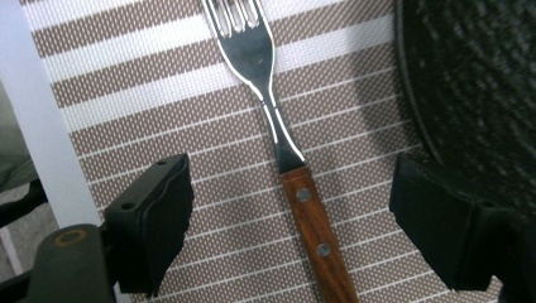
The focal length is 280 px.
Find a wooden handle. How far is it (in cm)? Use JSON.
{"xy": [334, 279], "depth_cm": 12.9}
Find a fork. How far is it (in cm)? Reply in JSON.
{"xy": [237, 18], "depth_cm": 12.1}
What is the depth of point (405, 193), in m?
0.09
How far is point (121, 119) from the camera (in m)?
0.12
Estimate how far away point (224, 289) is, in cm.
13.7
